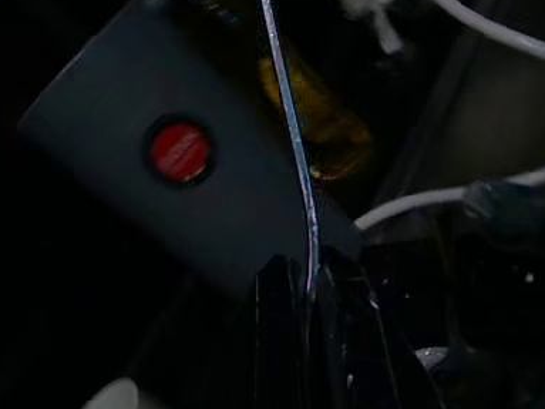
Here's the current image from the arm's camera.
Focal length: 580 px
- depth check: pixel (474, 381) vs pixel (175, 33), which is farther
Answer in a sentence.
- Of pixel (474, 381) and pixel (175, 33), the more distant from the viewpoint is pixel (175, 33).
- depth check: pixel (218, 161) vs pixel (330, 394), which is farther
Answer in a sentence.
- Of pixel (218, 161) and pixel (330, 394), the more distant from the viewpoint is pixel (218, 161).
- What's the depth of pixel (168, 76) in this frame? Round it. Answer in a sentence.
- Relative to the camera, pixel (168, 76) sits at a depth of 34 cm.
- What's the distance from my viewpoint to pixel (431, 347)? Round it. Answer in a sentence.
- The range from the camera to pixel (431, 347) is 31 cm.
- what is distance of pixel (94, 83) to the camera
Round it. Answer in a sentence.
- In this image, the depth of pixel (94, 83) is roughly 32 cm.
